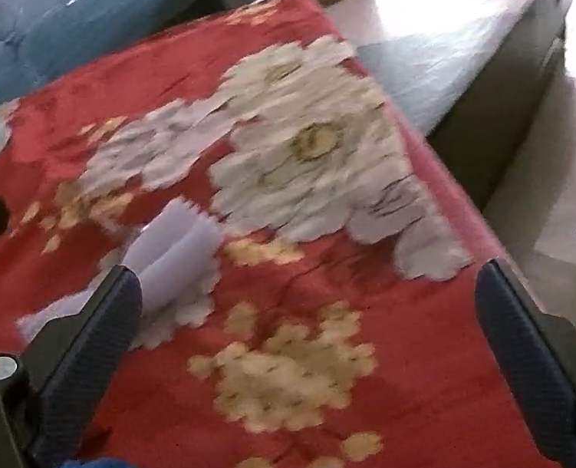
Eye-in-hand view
Query: Estimate depth: the spot at pixel column 284, row 94. (Unit: m) Leave out the unit.
Result: 0.427
Query: Does the spot at pixel column 1, row 47 appear deeper in the image than the spot at pixel column 244, row 131? Reply YES or NO.
Result: YES
Query: distance the spot at pixel column 278, row 235 and the spot at pixel column 1, row 47
(Unit: m) Leave out the unit.
Result: 2.079
Query: Let me know the depth of the spot at pixel column 225, row 179. (Unit: m) Leave out the unit.
Result: 0.367
Query: What's the distance to the spot at pixel column 245, row 385 from the camera position (m)? Leave out the unit.
Result: 0.242
Query: Measure how far the spot at pixel column 560, row 442 and the spot at pixel column 245, row 385 are from each other. (Unit: m) Leave out the unit.
Result: 0.191
Query: closest to cam between the spot at pixel column 278, row 235 and the spot at pixel column 560, row 442?
Result: spot at pixel column 560, row 442
